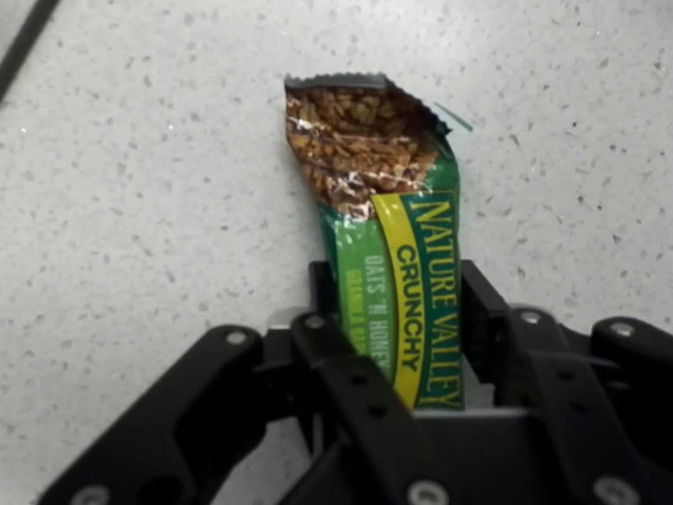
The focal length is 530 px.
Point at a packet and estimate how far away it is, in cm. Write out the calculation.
Position in the image: (366, 134)
Edge pixels: (327, 253), (457, 225)
Apparent span = √((457 - 327)² + (253 - 225)²) = 133 px
True span ≈ 3.7 cm
Depth = focal length · true span / apparent span = 530 · 3.7 / 133 = 14.7 cm
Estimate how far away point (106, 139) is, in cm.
17.0
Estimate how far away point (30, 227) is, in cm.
17.2
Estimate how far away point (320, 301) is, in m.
0.152
